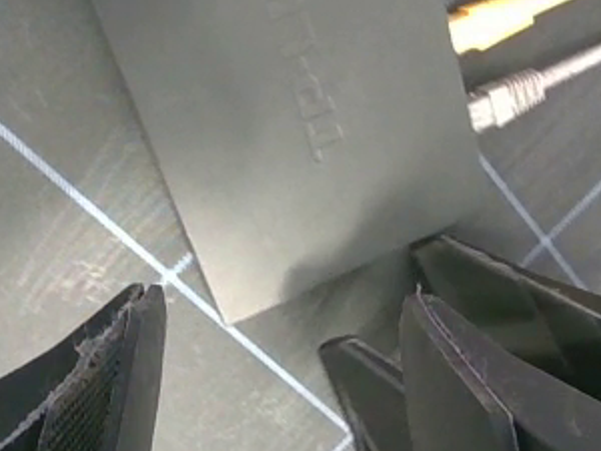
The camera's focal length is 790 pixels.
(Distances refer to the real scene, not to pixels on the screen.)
* **Distance (point column 189, row 361, point column 581, row 153):** 170 millimetres
* **Distance (point column 493, row 67, point column 289, row 347):** 126 millimetres
* **Distance (point column 533, row 449, point column 297, row 5):** 175 millimetres
* **distance from camera to point column 581, row 153:** 308 millimetres
* **point column 297, row 5 distance from viewpoint:** 226 millimetres
